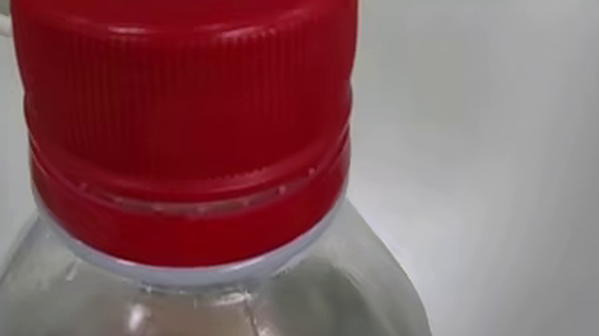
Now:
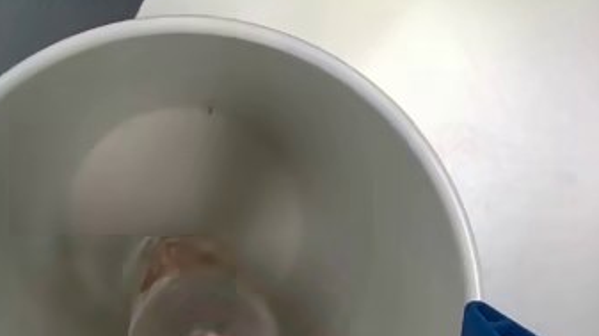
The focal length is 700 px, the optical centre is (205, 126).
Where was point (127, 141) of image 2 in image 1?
out of view
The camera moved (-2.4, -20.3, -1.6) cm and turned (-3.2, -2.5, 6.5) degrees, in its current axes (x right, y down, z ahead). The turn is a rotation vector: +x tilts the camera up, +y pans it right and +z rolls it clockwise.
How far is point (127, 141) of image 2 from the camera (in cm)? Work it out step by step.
Match in image 1: out of view, so can't triangulate
Depth by eye ≈ 46.3 cm
